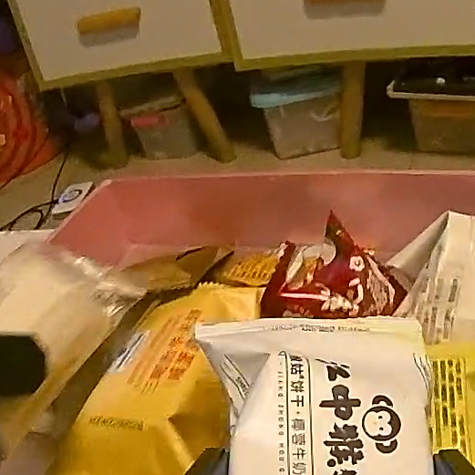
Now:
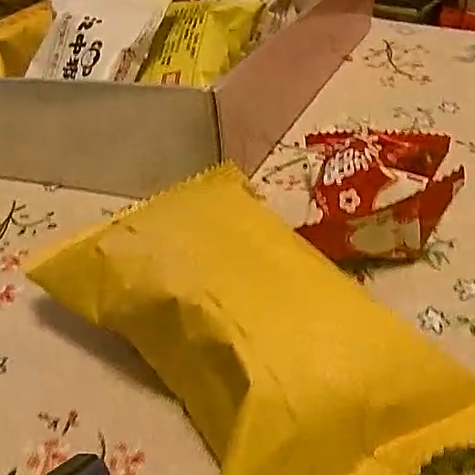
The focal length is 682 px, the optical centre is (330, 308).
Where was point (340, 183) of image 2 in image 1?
out of view
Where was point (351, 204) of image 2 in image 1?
out of view
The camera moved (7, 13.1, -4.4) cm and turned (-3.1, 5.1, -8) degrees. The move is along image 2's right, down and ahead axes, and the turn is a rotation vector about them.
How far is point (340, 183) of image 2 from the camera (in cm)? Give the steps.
Same point in image 1: out of view, so can't triangulate
Depth by eye: about 19.1 cm
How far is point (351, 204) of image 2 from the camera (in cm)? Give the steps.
Same point in image 1: out of view, so can't triangulate
Depth by eye: about 19.1 cm
